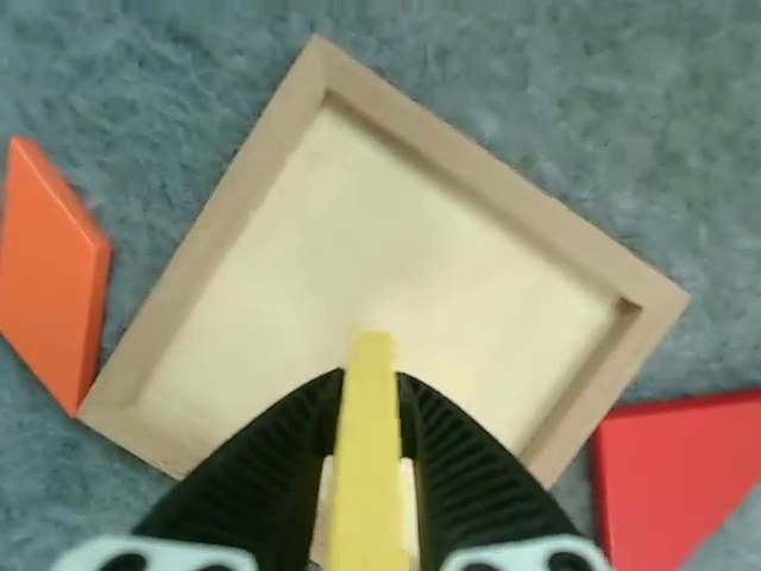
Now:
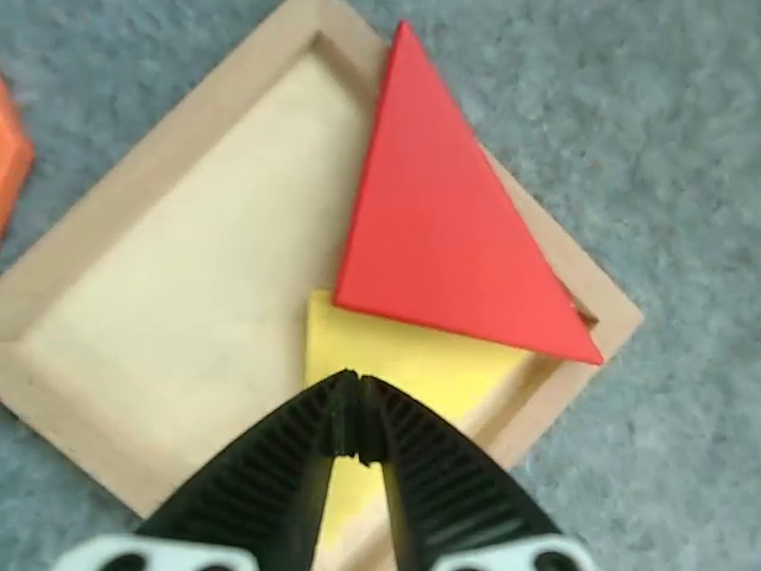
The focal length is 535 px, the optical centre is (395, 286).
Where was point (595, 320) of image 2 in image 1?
[638, 307]
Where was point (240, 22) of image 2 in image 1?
[258, 91]
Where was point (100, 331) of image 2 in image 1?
[195, 385]
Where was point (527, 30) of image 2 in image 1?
[529, 33]
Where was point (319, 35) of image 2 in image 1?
[327, 90]
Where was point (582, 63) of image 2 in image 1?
[589, 52]
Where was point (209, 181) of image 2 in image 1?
[258, 243]
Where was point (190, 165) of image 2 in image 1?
[240, 234]
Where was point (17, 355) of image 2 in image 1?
[134, 415]
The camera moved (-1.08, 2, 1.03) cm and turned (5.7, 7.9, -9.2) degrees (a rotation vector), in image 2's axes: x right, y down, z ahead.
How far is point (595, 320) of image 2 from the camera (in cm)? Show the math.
Match in image 1: (638, 307)
Lens distortion: small
Corrected for the turn = (638, 307) rotated by (-5.7, -7.9, 9.2) degrees = (546, 390)
Parallax in y = 390 − 320 = 70 px
Pixels from centre = 390 − 286 = 104 px
Depth = (focal length × move down − pixels from centre × move ahead) ÷ parallax = (535 × 2 − 104 × 1.03) ÷ 70 = (1070 − 107.12) ÷ 70 = 962.88 ÷ 70 = 13.8 cm
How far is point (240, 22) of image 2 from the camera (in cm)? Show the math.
Match in image 1: (258, 91)
Lens distortion: small
Corrected for the turn = (258, 91) rotated by (-5.7, -7.9, 9.2) degrees = (212, 117)
Parallax in y = 117 − 22 = 95 px
Pixels from centre = 117 − 286 = -169 px
Depth = (focal length × move down − pixels from centre × move ahead) ÷ parallax = (535 × 2 − (-169) × 1.03) ÷ 95 = (1070 − (-174.07)) ÷ 95 = 1244.07 ÷ 95 = 13.1 cm
